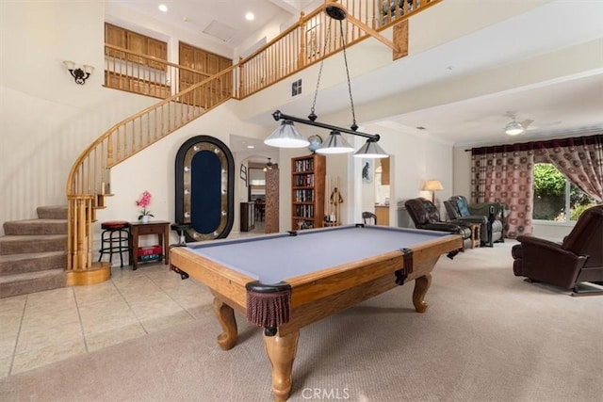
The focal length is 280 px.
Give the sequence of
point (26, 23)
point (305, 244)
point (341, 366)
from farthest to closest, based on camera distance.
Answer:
point (26, 23) > point (305, 244) > point (341, 366)

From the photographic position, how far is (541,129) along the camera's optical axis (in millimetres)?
6414

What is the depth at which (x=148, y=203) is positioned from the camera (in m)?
4.86

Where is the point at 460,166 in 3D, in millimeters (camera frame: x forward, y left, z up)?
(8188, -4659, 1023)

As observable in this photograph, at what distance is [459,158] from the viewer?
8.22 metres

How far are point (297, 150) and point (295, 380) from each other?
499 centimetres

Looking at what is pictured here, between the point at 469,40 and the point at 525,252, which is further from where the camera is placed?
the point at 525,252

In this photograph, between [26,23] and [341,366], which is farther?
[26,23]

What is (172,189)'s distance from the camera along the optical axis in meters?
5.21

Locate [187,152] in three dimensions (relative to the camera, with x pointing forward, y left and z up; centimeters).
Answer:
(523, 215, 92)

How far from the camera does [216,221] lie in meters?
5.71

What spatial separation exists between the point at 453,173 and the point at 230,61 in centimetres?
743

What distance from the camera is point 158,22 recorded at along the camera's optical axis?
267 inches

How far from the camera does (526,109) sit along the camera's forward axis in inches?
194

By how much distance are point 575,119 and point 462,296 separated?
5.04 meters

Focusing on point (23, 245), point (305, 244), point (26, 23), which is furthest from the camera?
point (26, 23)

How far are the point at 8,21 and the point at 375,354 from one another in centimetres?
665

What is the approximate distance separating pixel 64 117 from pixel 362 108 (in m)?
5.15

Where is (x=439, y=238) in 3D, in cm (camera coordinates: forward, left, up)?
(256, -127, -35)

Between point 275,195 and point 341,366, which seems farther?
point 275,195

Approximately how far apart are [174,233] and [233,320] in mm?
3649

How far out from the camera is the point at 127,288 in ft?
11.4

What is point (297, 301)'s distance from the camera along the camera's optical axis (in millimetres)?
1292
